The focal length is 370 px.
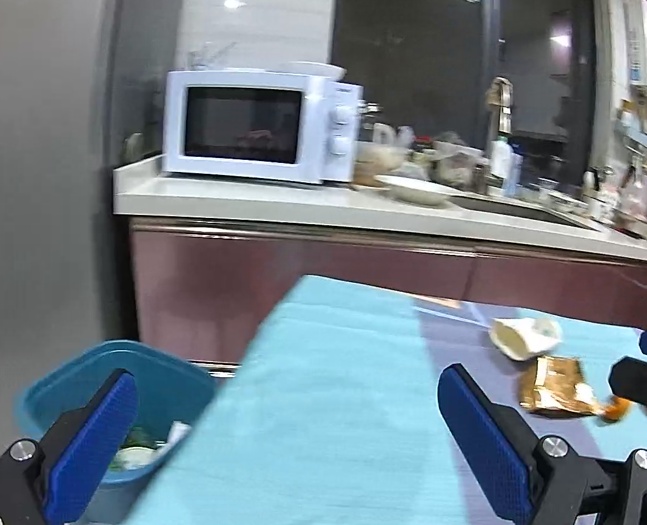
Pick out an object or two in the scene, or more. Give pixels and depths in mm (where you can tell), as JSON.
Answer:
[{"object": "light blue cloth", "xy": [314, 419], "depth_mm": 284}, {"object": "crumpled white wrapper", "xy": [526, 337], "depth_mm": 378}, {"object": "counter", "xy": [344, 213], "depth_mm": 692}, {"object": "white microwave", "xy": [259, 125], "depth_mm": 771}, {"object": "gold foil wrapper", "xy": [553, 389], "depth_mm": 318}, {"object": "blue bin", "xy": [83, 395]}]

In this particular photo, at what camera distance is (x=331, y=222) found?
27.26 inches

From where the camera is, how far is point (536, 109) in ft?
4.785

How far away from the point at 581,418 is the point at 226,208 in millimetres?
619

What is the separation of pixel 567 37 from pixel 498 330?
186.8 cm

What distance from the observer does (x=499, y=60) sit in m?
1.314

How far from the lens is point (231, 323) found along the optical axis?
0.735 metres

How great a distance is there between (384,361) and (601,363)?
1.048ft

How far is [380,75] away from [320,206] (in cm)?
82.6

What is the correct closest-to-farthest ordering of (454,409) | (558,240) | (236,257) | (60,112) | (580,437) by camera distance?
(454,409), (580,437), (60,112), (236,257), (558,240)

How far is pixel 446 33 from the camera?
1237 mm

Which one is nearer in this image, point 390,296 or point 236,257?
point 390,296

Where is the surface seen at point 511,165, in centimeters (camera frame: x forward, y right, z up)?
(123.7, 69.6, 35.4)

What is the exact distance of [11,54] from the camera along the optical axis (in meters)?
0.410

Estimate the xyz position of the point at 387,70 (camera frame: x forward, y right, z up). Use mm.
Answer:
(1238, 245, 696)

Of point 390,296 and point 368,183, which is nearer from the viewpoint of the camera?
point 390,296

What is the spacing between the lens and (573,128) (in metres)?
1.547

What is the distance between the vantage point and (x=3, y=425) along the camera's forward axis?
660 mm
